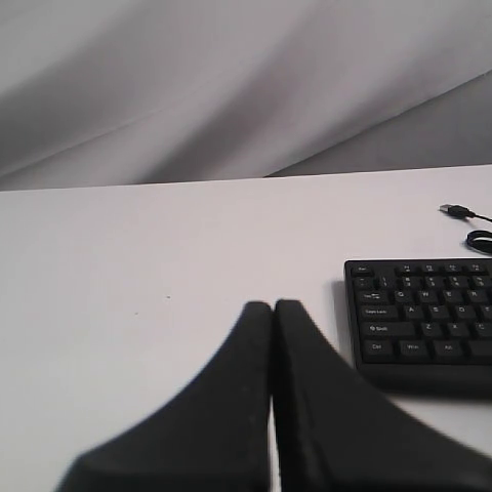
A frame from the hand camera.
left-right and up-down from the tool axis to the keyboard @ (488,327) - 6.0 inches right, 4.8 inches down
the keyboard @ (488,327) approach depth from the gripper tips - 8.2 inches
